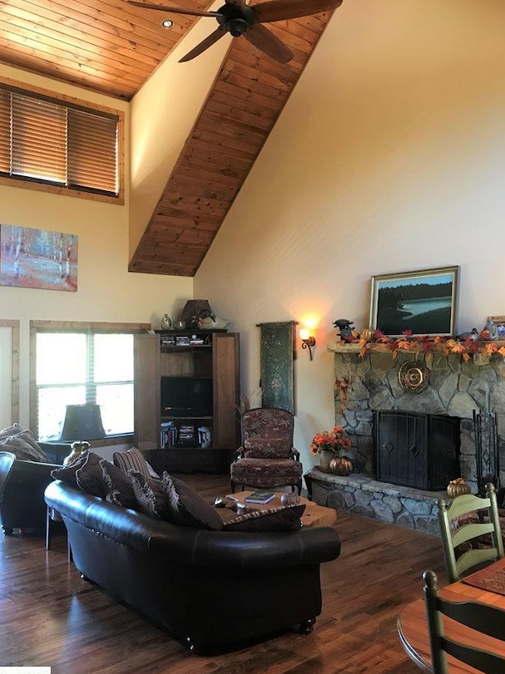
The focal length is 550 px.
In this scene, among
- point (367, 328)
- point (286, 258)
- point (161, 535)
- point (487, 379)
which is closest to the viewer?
point (161, 535)

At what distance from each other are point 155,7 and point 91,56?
344 cm

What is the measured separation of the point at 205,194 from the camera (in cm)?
762

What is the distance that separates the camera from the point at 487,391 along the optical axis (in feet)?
16.5

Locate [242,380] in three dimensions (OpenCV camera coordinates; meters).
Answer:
(-0.14, 0.62, 7.89)

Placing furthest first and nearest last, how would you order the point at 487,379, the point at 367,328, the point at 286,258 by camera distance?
1. the point at 286,258
2. the point at 367,328
3. the point at 487,379

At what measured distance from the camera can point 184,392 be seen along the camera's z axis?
26.3 feet

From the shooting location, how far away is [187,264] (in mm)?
8494

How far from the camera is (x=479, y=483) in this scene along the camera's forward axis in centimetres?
478

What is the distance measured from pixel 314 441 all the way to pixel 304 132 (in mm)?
3818

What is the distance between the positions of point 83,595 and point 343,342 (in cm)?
356

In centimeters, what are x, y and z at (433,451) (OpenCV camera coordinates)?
(173, 110, 526)

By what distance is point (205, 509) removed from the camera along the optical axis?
3106 mm

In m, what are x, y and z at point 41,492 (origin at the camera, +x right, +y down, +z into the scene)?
(-1.91, 1.41, 4.96)

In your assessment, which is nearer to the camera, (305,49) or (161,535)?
(161,535)

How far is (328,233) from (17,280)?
3917mm

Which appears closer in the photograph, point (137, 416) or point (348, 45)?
point (348, 45)

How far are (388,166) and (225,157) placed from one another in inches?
93.2

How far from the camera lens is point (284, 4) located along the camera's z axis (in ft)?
12.4

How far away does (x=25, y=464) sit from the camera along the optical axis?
4.95m

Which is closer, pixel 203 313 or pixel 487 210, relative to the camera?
pixel 487 210

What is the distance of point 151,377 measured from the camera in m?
7.76

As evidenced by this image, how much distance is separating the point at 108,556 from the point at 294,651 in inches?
51.4
